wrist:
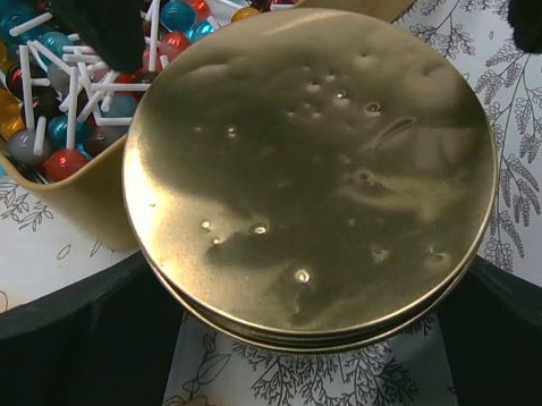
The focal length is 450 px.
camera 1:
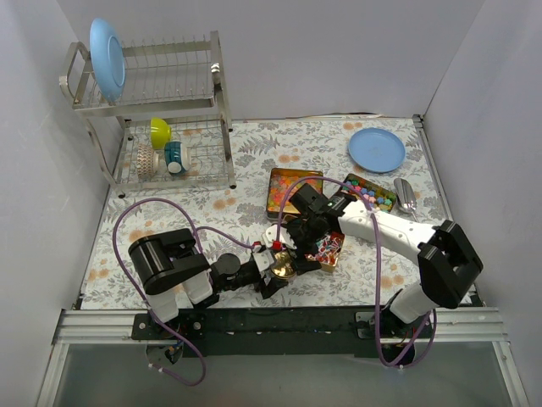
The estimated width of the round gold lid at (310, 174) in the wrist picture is 78 millimetres.
